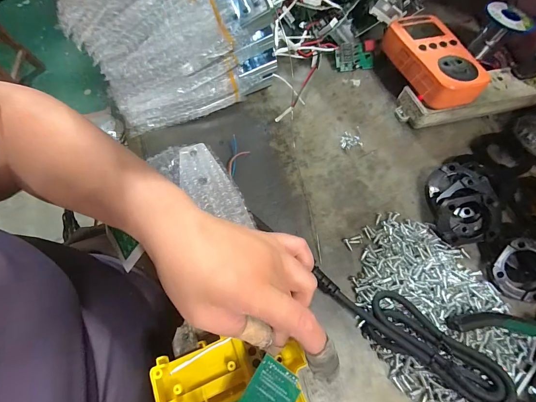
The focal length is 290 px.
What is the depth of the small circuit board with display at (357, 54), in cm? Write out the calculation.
Endpoints: (334, 56), (374, 56)
True span ≈ 5.3 cm
Apparent span = 374 − 334 = 40 px
Distance from the camera = focal length × true span ÷ apparent span = 290 × 5.3 ÷ 40 = 38.4 cm
